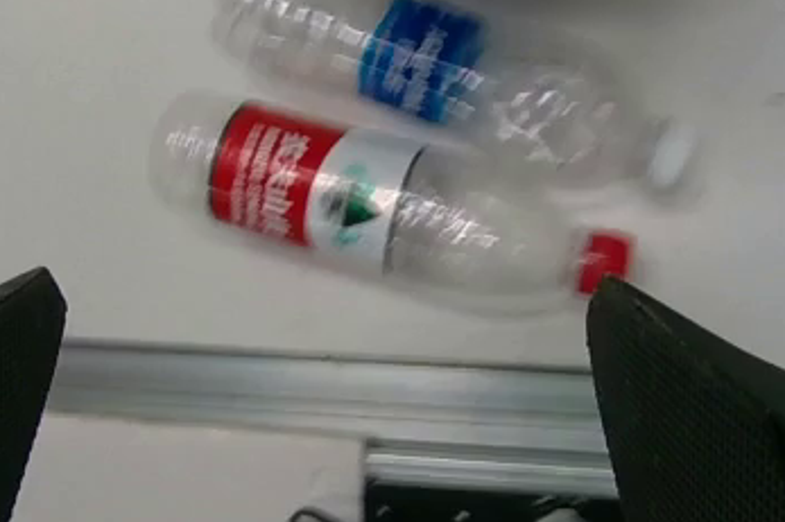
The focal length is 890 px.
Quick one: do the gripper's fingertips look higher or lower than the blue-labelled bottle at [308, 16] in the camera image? The gripper's fingertips are lower in the camera image.
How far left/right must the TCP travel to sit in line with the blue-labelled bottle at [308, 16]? It's 0.018 m left.
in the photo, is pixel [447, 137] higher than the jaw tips Yes.
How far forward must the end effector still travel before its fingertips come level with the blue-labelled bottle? Roughly 0.234 m.
